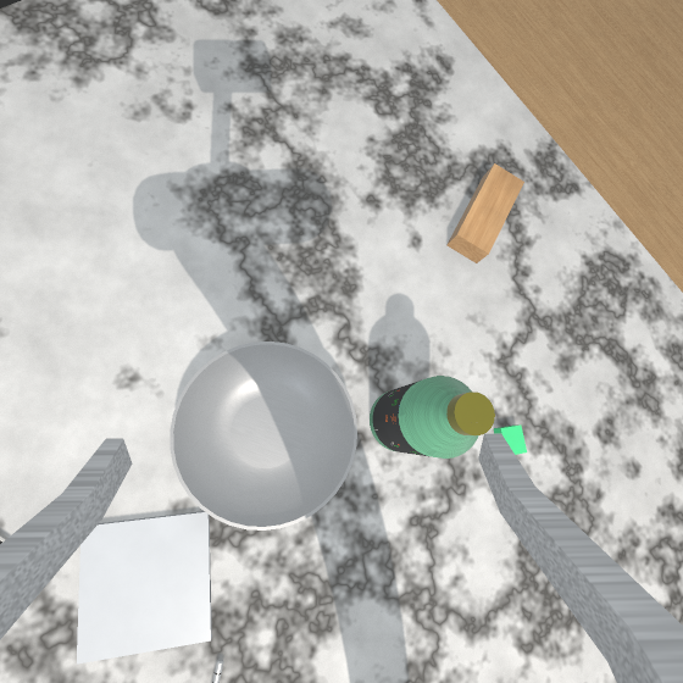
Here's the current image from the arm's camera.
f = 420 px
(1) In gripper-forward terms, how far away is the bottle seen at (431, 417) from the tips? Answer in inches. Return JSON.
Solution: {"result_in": 6.0}
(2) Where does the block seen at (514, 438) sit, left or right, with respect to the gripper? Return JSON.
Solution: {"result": "right"}
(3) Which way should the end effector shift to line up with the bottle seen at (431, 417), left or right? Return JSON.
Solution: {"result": "right"}
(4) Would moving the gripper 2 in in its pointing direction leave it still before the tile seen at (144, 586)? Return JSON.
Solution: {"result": true}
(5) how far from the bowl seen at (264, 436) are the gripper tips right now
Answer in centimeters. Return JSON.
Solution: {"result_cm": 31.6}
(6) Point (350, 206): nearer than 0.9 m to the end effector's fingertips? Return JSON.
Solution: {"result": true}
